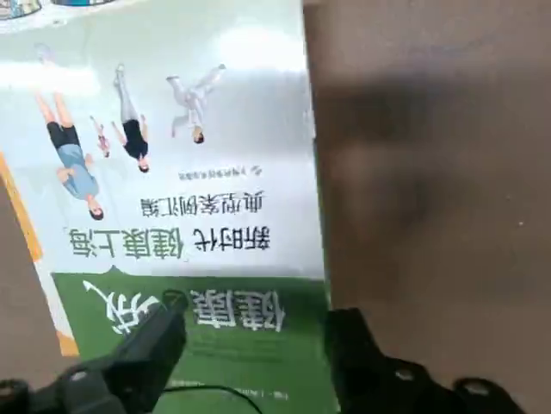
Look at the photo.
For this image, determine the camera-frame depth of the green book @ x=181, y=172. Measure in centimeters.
16.0 centimeters, roughly.
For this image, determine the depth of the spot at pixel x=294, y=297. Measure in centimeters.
16.8 centimeters, roughly.
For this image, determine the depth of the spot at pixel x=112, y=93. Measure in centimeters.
15.6 centimeters, roughly.
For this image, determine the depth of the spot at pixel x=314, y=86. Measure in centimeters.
16.5 centimeters, roughly.
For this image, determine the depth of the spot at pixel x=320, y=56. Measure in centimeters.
16.0 centimeters, roughly.
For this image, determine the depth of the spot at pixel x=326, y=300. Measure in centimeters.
16.5 centimeters, roughly.
